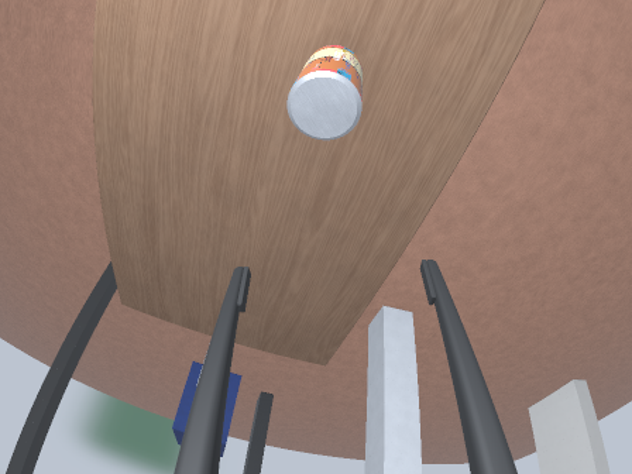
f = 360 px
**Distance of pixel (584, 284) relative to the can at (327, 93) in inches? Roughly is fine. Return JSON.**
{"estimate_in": 74}

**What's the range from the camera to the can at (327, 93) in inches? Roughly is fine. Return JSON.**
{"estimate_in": 11}

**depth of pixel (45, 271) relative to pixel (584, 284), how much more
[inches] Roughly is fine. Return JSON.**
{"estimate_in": 20}

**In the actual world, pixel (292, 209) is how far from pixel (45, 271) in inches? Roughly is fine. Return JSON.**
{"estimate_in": 93}

